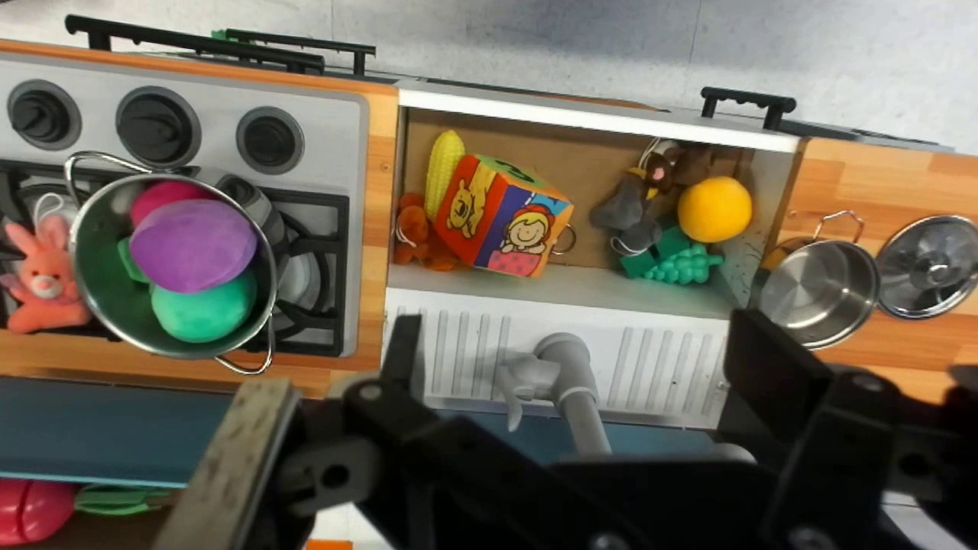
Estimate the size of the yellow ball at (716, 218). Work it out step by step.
Physical span ≈ 5.9 cm
Opposite edges: (708, 178), (721, 241)
Span in pixels = √((721 − 708)² + (241 − 178)²) = 64 px
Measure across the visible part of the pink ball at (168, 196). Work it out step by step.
Physical span ≈ 5.4 cm
Opposite edges: (130, 210), (197, 187)
Span in pixels = √((197 − 130)² + (210 − 187)²) = 71 px
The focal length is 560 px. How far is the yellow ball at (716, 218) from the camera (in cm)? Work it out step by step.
Distance = focal length × physical span ÷ span in pixels = 560 × 5.9 ÷ 64 = 51.6 cm
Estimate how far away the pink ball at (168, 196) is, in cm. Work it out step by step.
Distance = focal length × physical span ÷ span in pixels = 560 × 5.4 ÷ 71 = 42.6 cm
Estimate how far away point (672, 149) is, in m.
0.509
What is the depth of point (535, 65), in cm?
95.5
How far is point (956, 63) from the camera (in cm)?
99.3
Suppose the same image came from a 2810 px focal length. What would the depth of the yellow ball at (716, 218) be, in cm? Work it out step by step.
Distance = focal length × physical span ÷ span in pixels = 2810 × 5.9 ÷ 64 = 259.0 cm
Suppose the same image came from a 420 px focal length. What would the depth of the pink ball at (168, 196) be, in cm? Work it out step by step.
Distance = focal length × physical span ÷ span in pixels = 420 × 5.4 ÷ 71 = 31.9 cm
